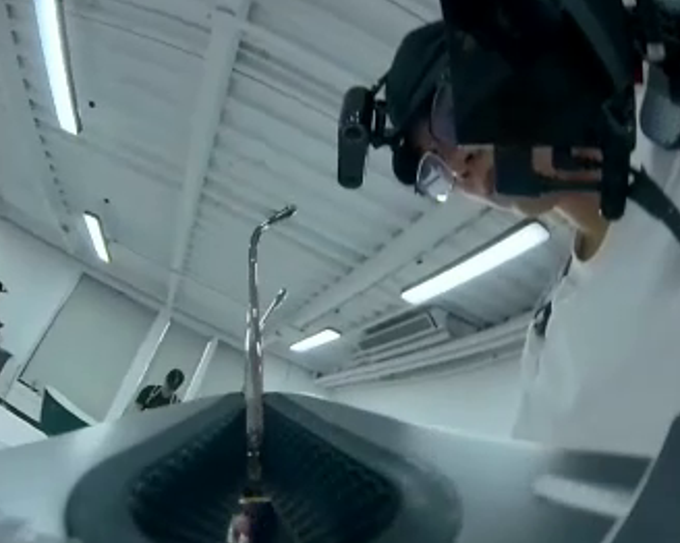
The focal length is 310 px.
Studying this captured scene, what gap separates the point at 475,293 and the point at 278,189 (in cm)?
199.0

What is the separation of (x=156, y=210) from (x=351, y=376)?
11.199 feet

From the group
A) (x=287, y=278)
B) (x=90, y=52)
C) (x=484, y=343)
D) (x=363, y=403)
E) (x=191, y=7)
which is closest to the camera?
(x=191, y=7)

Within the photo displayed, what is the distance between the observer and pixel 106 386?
356.0cm

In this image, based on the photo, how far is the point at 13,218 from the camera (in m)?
3.272

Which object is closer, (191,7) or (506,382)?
(191,7)

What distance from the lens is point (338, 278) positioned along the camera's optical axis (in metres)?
3.378

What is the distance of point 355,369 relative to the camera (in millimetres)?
4453

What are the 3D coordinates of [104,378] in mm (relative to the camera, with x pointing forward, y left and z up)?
(3582, 3240, -1666)

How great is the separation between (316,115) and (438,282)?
4.749 feet

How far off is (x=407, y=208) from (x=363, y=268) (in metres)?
0.763

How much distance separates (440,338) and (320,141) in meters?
2.325

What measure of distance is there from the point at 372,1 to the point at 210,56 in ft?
2.921

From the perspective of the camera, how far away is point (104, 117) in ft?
6.150

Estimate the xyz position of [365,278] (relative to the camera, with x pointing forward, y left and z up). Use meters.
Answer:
(2.982, -0.239, -0.068)

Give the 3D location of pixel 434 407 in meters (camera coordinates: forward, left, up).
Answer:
(3.573, -1.105, -1.523)

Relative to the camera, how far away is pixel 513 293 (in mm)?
2852

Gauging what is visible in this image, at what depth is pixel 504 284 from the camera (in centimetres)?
278.0

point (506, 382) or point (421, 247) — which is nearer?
point (421, 247)

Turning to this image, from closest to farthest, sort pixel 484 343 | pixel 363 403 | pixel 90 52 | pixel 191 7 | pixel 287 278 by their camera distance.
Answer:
pixel 191 7 → pixel 90 52 → pixel 484 343 → pixel 287 278 → pixel 363 403

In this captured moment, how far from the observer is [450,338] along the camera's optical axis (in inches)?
128.42

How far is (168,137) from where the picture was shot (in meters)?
2.054
